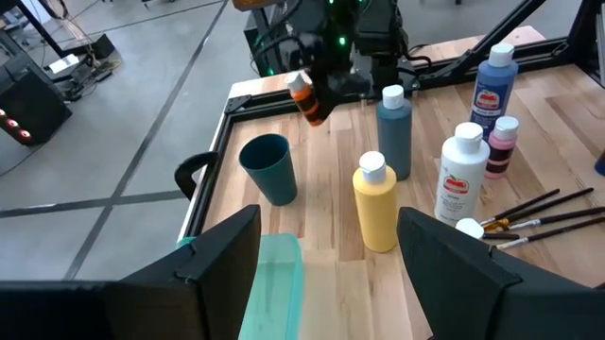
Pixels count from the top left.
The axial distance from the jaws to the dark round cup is thirty-three centimetres.
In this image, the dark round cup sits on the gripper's left.
